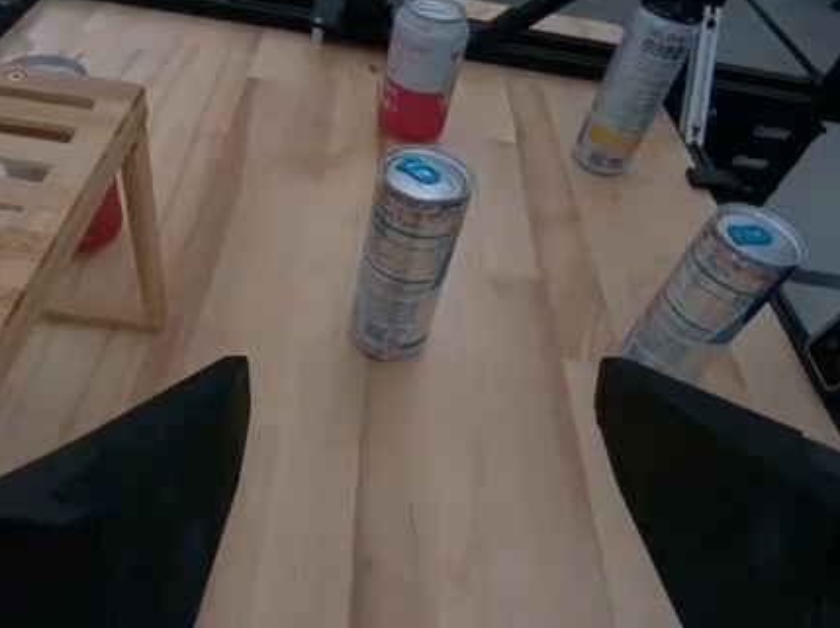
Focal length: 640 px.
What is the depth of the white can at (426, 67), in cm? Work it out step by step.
Actual size ≈ 6.5 cm
Edges: (386, 59), (457, 73)
Size in pixels = √((457 - 386)² + (73 - 59)²) = 72 px
Depth = focal length · actual size / size in pixels = 640 · 6.5 / 72 = 57.8 cm
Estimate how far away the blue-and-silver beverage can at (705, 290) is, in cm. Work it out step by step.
Actual size ≈ 5.0 cm
Edges: (676, 265), (745, 323)
Size in pixels = √((745 - 676)² + (323 - 265)²) = 90 px
Depth = focal length · actual size / size in pixels = 640 · 5.0 / 90 = 35.6 cm
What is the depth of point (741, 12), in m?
3.63
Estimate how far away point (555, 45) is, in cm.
78.3
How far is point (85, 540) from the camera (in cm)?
5.7
